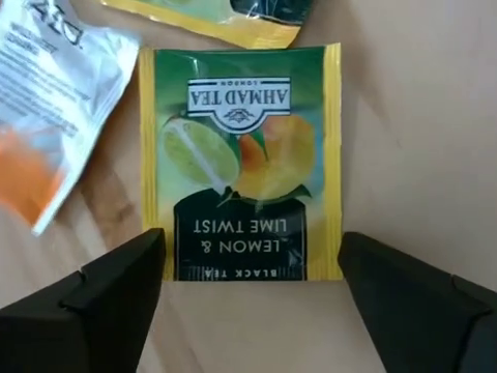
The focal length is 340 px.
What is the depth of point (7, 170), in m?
0.102
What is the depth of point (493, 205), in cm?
9.1
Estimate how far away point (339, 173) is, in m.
0.093
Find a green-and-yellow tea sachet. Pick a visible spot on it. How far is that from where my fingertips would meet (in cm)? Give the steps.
Where the fingertips would meet: at (263, 247), depth ~ 11.0 cm
Green-and-yellow tea sachet: at (240, 107), depth ~ 9.4 cm
Forward = object depth - fingertip depth = 9.4 - 11.0 = -1.6 cm
Right of the fingertips ~ -0.8 cm
Down from the fingertips ~ -4.2 cm
Total distance = sqrt(forward**2 + right**2 + down**2) = sqrt((-1.6)**2 + (-0.8)**2 + (-4.2)**2) = 4.6 cm
